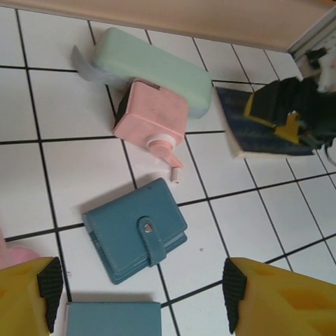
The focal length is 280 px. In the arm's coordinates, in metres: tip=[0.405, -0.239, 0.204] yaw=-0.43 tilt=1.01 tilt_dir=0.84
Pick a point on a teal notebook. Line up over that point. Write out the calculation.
Teal notebook: at (113, 318)
Spot straight below the gripper: (49, 297)
Offset right in the image ≈ 0.059 m
Offset up in the image ≈ -0.018 m
Image right, in the arm's axes = (cos(yaw), sin(yaw)) = (cos(-0.43), sin(-0.43)) = (0.909, -0.417)
Image up, in the arm's axes = (-sin(yaw), cos(yaw)) = (0.417, 0.909)
Move = offset right × image right + offset up × image up = 0.059 × (0.909, -0.417) + (-0.018) × (0.417, 0.909) = (0.046, -0.041) m
Target = tip + move = (0.405, -0.239) + (0.046, -0.041) = (0.451, -0.280) m
Length of the move = √(0.046² + (-0.041)²) = 0.062 m
Already lined up (within 0.02 m)? 0.062 ≥ 0.02, so no
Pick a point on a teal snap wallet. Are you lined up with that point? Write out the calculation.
Teal snap wallet: at (134, 230)
Spot straight below the gripper: (49, 297)
Offset right in the image ≈ 0.075 m
Offset up in the image ≈ 0.064 m
Image right, in the arm's axes = (cos(yaw), sin(yaw)) = (cos(-0.43), sin(-0.43)) = (0.909, -0.417)
Image up, in the arm's axes = (-sin(yaw), cos(yaw)) = (0.417, 0.909)
Move = offset right × image right + offset up × image up = 0.075 × (0.909, -0.417) + 0.064 × (0.417, 0.909) = (0.095, 0.027) m
Target = tip + move = (0.405, -0.239) + (0.095, 0.027) = (0.500, -0.212) m
Length of the move = √(0.095² + 0.027²) = 0.099 m
Lined up (within 0.02 m)? 0.099 ≥ 0.02, so no
